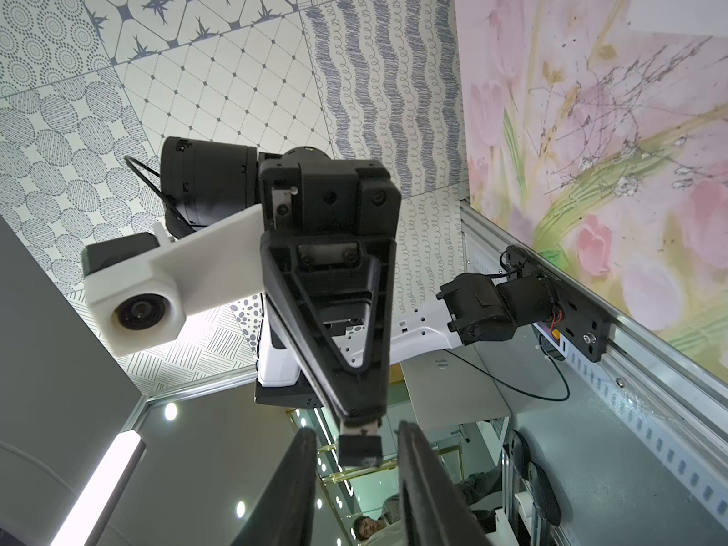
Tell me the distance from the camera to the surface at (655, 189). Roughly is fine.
266mm
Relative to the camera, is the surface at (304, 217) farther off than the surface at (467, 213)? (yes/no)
no
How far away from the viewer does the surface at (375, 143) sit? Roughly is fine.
624mm
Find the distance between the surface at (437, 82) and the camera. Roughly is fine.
594mm
